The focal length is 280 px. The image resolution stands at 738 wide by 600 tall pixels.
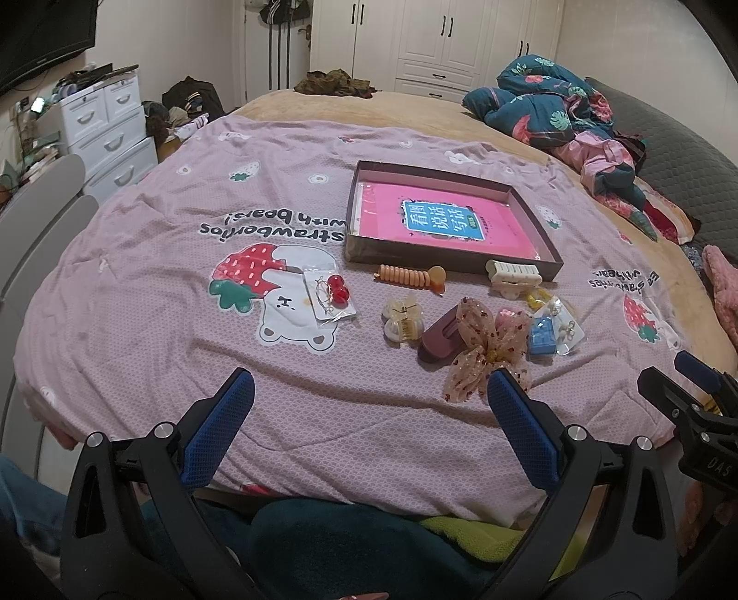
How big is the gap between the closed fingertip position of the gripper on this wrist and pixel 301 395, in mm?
113

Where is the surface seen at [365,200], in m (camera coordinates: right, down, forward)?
(-0.006, -0.151, 0.439)

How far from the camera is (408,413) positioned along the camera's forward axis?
8.52 inches

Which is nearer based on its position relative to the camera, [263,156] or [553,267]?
[553,267]

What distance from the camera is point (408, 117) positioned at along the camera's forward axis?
3.067ft

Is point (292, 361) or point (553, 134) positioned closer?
point (292, 361)

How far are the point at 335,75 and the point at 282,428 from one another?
1.54 meters

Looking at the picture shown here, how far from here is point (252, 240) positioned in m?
0.35

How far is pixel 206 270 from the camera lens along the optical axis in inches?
11.80

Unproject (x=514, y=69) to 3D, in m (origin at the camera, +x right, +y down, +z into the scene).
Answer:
(0.770, -1.182, 0.992)

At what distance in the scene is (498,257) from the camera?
32.6 cm

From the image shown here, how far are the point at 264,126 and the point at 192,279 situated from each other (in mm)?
589

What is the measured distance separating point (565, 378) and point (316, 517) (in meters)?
0.28

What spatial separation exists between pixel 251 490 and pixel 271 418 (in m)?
0.06

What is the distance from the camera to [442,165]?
0.57 meters

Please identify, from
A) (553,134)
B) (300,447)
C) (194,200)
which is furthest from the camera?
(553,134)

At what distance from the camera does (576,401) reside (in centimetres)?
22.1

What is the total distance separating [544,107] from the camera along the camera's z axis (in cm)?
87.7

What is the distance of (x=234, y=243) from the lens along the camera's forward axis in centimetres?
34.1

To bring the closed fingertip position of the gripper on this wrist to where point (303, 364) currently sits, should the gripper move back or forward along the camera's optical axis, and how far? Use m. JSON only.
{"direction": "forward", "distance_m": 0.105}

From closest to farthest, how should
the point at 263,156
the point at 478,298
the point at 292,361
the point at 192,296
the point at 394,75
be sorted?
the point at 292,361 < the point at 192,296 < the point at 478,298 < the point at 263,156 < the point at 394,75

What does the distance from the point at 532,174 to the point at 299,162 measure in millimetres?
591

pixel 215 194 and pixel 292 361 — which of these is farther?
pixel 215 194

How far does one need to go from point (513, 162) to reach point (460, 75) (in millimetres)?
2197

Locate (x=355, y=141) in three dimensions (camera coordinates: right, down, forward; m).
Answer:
(-0.031, -0.365, 0.612)

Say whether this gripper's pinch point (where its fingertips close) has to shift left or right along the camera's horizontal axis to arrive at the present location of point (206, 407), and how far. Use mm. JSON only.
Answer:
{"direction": "left", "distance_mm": 52}

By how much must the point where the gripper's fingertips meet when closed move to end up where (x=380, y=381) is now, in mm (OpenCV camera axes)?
(10, 40, 105)
